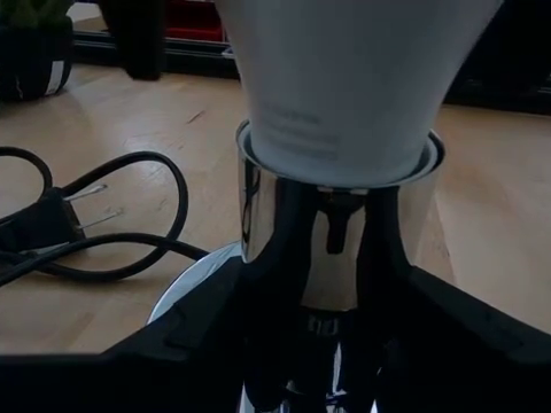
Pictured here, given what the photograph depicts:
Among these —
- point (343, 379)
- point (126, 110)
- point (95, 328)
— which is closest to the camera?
point (343, 379)

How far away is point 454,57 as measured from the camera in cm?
5.4

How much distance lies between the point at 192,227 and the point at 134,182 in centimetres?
5.7

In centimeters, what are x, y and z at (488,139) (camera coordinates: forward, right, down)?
(28.8, 16.7, -5.3)

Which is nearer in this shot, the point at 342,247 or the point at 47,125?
the point at 342,247

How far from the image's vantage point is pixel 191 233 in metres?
0.178

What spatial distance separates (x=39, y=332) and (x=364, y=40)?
140 millimetres

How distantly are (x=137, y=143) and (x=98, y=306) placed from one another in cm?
14.5

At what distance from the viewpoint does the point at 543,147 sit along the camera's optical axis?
10.96 inches

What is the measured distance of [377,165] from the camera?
0.064 meters

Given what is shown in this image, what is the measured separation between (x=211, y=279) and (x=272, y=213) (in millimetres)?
22

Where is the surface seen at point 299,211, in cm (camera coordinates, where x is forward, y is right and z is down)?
(6.7, 0.4, 0.1)

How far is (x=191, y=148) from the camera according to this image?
0.829 ft

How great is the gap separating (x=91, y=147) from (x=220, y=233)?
131 mm

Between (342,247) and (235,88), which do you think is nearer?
(342,247)

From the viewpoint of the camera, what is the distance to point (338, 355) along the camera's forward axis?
80 mm

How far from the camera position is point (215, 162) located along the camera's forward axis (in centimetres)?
23.8

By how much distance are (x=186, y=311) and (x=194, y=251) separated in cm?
9.0

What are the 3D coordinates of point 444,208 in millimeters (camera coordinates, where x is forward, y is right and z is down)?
(203, 94, 1)

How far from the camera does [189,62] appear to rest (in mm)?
399

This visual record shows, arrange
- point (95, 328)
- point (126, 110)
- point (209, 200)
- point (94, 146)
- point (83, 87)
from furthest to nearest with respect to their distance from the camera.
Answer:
1. point (83, 87)
2. point (126, 110)
3. point (94, 146)
4. point (209, 200)
5. point (95, 328)

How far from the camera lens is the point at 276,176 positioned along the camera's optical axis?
0.066 m

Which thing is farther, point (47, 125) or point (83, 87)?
point (83, 87)
